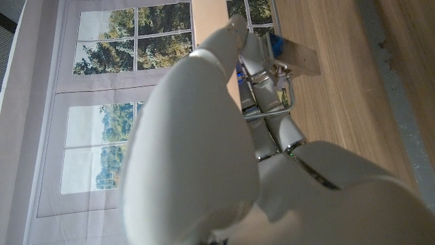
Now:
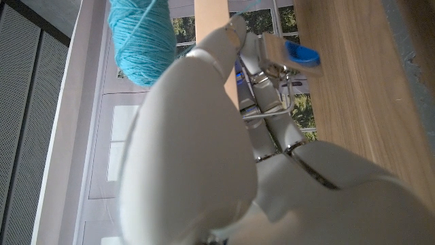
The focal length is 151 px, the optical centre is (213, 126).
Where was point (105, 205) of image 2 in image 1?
[58, 223]
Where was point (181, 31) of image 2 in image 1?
[147, 22]
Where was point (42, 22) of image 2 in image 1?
out of view
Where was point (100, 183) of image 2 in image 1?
[51, 198]
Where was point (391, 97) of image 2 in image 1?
[363, 88]
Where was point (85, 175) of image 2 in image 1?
[33, 190]
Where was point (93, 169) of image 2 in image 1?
[43, 182]
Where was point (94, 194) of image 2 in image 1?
[43, 212]
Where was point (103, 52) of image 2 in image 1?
[57, 46]
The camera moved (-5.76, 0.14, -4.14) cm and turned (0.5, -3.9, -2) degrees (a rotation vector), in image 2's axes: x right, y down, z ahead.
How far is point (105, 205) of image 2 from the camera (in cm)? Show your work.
Match in image 1: (58, 223)
Lens distortion: small, but non-square pixels can throw off triangulation
Depth by eye ≈ 47.0 cm
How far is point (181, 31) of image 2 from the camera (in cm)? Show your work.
Match in image 1: (147, 22)
Lens distortion: small, but non-square pixels can throw off triangulation
Depth by eye ≈ 59.2 cm
